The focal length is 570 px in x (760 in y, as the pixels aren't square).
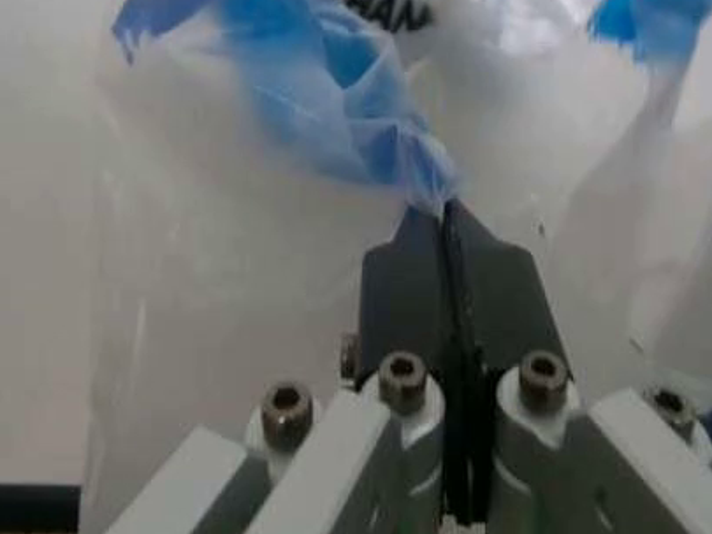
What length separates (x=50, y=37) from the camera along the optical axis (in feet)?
1.274

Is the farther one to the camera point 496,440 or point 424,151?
point 424,151

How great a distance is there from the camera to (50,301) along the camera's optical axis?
48.5 cm

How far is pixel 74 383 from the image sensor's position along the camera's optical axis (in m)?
0.533

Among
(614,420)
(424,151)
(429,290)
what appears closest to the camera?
(614,420)

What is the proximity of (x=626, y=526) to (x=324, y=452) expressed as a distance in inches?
1.49

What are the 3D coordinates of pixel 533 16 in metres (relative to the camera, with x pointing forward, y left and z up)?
(0.392, -0.125, 0.133)

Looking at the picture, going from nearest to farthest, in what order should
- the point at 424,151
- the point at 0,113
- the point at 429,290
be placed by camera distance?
the point at 429,290 < the point at 424,151 < the point at 0,113

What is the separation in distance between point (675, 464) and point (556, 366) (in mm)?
22

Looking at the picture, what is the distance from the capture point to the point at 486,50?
1.318ft

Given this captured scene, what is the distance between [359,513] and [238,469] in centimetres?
1.7

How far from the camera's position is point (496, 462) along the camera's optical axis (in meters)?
0.089

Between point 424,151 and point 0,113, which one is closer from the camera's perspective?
point 424,151

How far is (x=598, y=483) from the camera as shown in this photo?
2.89 inches

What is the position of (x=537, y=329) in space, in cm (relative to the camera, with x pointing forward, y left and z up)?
(9.7, -3.1, -0.8)

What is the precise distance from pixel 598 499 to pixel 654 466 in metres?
0.011

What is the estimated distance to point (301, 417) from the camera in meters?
0.089

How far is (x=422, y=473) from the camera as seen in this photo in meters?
0.087

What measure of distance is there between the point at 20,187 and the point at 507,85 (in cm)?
36.3

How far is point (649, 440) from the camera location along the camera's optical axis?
0.069m

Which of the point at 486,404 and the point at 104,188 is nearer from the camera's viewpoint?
the point at 486,404

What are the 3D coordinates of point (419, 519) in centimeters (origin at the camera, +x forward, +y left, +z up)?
(9.0, -1.0, -2.9)

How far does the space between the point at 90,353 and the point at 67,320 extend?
33 mm
